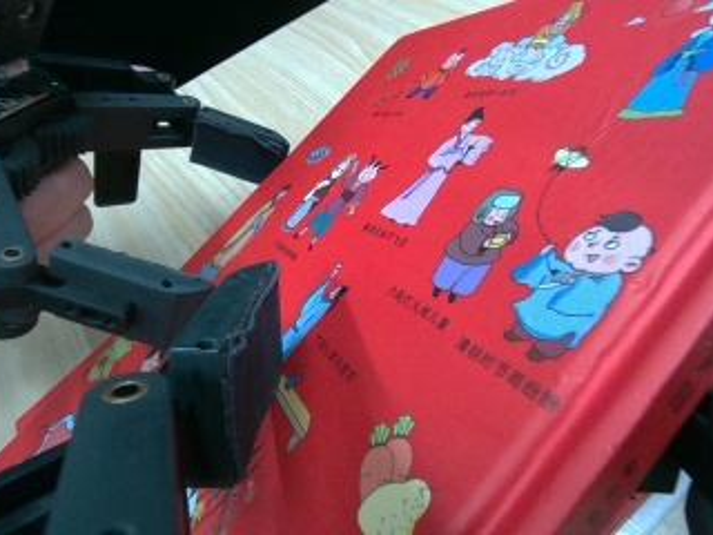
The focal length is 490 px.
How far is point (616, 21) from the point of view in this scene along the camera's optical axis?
0.321ft

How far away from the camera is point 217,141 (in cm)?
21.2

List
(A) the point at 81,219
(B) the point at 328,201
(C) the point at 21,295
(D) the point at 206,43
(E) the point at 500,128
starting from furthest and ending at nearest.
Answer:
(D) the point at 206,43
(A) the point at 81,219
(B) the point at 328,201
(C) the point at 21,295
(E) the point at 500,128

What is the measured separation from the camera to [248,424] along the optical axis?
7.5cm

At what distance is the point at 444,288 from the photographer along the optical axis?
83mm

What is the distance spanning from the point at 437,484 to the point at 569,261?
0.119 ft

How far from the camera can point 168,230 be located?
0.28 m

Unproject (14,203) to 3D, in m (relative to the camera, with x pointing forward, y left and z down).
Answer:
(0.134, 0.094, -0.017)

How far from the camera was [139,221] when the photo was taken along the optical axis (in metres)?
0.29

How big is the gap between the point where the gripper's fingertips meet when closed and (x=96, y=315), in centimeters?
8.1

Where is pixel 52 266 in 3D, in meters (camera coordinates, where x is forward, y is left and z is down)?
(0.124, 0.077, 0.000)

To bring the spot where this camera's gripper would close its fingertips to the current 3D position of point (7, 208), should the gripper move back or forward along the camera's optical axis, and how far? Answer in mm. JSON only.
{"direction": "forward", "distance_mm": 20}

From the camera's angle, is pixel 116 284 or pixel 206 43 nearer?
pixel 116 284

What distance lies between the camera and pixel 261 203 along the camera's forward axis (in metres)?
0.19

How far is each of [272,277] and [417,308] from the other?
30 mm

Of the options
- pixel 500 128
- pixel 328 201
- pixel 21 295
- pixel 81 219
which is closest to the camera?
pixel 500 128

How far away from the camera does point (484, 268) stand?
0.263 feet

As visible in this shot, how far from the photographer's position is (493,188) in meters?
0.09

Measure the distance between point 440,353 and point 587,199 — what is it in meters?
0.03

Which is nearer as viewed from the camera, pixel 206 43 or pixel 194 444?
pixel 194 444

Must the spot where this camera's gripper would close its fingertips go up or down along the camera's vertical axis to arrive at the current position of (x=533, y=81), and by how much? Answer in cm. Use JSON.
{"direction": "up", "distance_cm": 4.7}

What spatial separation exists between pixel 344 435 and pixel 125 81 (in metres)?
0.21

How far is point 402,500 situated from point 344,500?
1.0 centimetres

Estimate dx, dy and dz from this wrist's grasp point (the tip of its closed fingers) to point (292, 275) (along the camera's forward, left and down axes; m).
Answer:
(0.016, 0.028, -0.004)

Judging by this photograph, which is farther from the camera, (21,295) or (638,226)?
(21,295)

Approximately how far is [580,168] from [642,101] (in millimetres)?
16

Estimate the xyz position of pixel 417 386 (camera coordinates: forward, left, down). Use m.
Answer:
(0.073, -0.009, 0.018)
